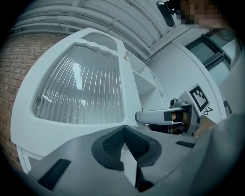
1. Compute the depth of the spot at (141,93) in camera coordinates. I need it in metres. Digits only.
0.592
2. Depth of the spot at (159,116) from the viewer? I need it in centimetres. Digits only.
10.3
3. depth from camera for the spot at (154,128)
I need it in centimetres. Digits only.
13.9
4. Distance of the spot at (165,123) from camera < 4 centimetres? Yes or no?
no
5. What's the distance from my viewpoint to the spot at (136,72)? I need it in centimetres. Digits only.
33.3
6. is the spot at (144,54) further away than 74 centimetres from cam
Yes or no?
yes
